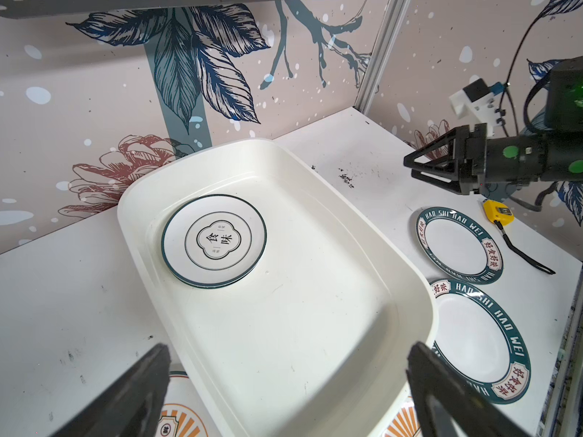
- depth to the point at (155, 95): 426 millimetres
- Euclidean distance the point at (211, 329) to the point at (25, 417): 220 millimetres
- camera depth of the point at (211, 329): 370 millimetres
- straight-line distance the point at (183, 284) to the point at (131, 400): 355 millimetres
